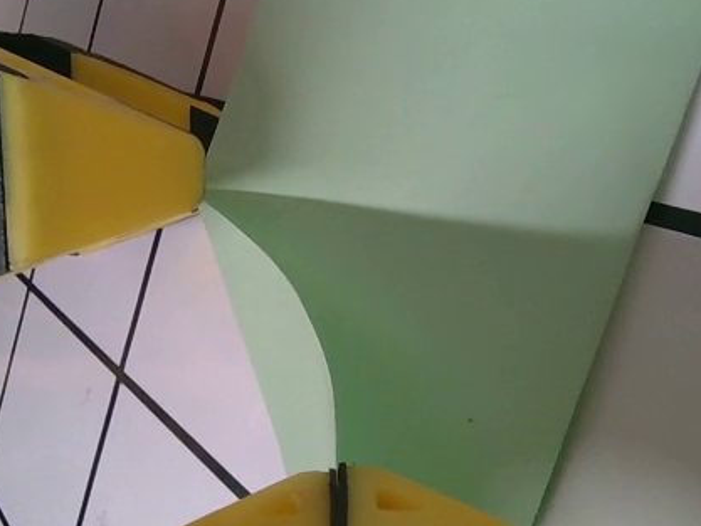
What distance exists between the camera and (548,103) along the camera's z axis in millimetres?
127

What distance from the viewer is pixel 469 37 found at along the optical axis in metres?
0.139

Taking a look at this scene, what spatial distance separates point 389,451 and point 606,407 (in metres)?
0.042

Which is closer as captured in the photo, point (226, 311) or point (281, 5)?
point (281, 5)

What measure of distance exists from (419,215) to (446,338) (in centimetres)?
2.6

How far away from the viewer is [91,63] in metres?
0.180

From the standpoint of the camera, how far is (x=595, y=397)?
119mm

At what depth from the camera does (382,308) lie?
13.8 cm

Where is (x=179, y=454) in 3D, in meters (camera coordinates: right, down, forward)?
(-0.053, 0.059, 0.203)

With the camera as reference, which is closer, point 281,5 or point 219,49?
point 281,5

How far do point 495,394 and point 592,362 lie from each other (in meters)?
0.018

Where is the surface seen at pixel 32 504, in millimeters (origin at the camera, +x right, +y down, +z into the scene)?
(-133, 101, 270)

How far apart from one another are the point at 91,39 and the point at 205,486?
0.204m

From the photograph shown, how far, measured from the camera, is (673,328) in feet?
0.367

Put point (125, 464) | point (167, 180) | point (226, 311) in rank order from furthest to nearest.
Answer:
point (125, 464)
point (226, 311)
point (167, 180)

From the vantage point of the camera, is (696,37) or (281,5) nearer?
(696,37)

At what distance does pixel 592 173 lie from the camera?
121 mm

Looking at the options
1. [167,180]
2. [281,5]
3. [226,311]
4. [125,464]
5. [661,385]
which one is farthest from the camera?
[125,464]

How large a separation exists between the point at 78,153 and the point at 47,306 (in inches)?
7.31

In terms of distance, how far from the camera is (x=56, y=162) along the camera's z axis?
120mm

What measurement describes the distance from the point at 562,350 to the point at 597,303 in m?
0.010

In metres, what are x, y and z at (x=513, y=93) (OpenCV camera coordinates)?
(0.032, -0.033, 0.131)

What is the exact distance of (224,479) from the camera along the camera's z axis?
7.36 inches
